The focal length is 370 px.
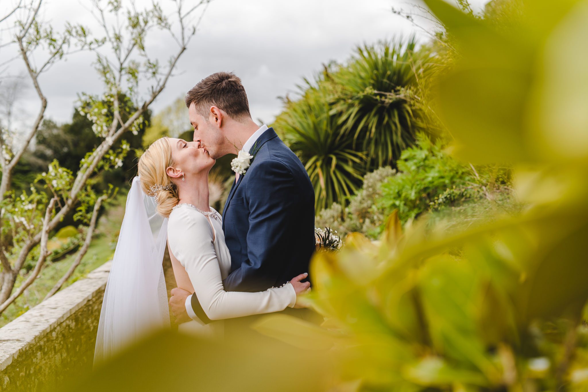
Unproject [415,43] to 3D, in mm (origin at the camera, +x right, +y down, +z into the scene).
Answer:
(2387, -2999, 7230)

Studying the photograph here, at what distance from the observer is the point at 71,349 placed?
10.8 ft

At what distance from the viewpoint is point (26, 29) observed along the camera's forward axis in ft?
15.2

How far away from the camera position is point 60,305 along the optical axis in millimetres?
3256

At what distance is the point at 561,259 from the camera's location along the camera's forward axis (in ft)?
0.71

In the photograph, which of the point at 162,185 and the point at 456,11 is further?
the point at 162,185

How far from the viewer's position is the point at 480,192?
2816 millimetres

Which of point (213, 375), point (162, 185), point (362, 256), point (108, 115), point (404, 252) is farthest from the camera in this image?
point (108, 115)

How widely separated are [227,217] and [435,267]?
6.61 ft

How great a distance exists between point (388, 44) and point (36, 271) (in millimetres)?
7228

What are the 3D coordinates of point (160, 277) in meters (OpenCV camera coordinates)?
(-1.12, 0.68, 3.09)

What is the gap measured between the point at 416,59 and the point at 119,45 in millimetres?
5033

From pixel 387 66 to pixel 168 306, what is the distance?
6.10 m

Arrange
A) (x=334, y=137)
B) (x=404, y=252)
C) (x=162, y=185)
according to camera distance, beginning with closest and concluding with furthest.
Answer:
(x=404, y=252), (x=162, y=185), (x=334, y=137)

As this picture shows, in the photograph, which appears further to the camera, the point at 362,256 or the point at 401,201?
the point at 401,201

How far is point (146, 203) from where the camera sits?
3342 millimetres

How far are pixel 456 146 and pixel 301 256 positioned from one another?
195cm

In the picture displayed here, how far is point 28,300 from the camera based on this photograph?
20.6ft

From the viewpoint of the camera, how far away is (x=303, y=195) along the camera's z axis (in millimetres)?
2057

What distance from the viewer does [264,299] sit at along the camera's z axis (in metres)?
1.90

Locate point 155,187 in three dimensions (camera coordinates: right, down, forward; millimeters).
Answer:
(-1020, -63, 2713)

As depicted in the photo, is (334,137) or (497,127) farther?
(334,137)

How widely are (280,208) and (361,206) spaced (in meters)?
4.02
